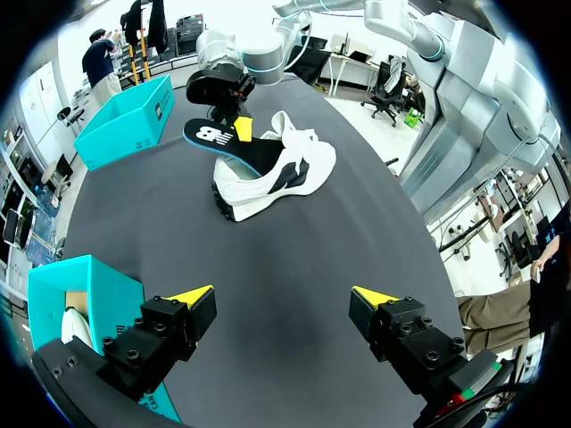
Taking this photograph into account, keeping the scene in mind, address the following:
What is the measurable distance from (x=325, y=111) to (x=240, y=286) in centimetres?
67.3

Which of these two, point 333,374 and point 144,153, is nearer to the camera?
point 333,374

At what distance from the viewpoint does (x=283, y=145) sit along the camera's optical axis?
12.91 inches

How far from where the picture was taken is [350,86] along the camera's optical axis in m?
3.097

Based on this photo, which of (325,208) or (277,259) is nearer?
(277,259)

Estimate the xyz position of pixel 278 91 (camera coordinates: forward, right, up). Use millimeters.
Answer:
(697, -22, 563)

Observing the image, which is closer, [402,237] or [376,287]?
[376,287]

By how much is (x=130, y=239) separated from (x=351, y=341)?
0.459m

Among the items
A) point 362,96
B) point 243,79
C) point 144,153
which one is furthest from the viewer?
point 362,96

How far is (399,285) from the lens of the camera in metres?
0.311

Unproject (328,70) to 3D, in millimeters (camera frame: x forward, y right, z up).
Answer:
(2656, 840, 2768)

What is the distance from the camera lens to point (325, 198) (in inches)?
15.68

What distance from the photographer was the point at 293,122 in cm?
55.0

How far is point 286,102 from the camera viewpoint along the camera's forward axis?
24.92 inches

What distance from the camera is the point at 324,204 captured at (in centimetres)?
38.9

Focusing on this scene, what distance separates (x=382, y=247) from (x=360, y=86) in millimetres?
4343

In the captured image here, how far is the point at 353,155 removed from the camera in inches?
19.62

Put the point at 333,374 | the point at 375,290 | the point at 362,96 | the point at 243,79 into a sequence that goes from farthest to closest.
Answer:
the point at 362,96 → the point at 375,290 → the point at 243,79 → the point at 333,374

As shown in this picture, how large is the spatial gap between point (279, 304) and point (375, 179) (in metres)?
0.391

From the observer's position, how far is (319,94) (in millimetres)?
732

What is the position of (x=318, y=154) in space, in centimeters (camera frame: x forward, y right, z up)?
(37.6, 7.2, 13.4)

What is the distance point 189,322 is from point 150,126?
0.548 m

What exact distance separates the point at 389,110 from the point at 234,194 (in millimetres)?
3297
